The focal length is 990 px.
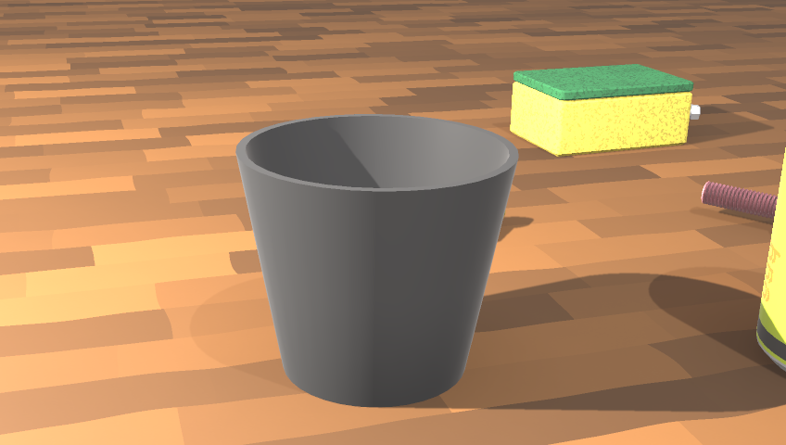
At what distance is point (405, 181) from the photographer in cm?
36.5

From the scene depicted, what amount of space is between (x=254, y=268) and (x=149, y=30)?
2.115 ft

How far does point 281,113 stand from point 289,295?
390 millimetres

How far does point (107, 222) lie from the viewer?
0.47m

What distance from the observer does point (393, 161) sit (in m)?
0.36

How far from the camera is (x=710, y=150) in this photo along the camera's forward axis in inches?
24.31

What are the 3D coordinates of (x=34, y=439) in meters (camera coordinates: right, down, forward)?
(-0.107, 0.065, 0.297)

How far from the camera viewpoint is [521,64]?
0.87 metres

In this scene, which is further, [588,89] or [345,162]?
[588,89]

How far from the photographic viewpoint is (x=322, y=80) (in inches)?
31.18

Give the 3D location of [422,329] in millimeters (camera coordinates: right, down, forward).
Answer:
(9, 33, 307)

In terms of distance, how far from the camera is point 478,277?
1.034ft

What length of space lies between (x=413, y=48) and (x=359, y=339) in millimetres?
661

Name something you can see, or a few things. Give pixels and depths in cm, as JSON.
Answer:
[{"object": "sponge", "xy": [600, 108], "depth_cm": 59.5}]

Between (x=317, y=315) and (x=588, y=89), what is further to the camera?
(x=588, y=89)

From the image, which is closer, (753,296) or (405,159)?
(405,159)

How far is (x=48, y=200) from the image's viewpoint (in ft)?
1.65

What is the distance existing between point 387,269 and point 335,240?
18mm
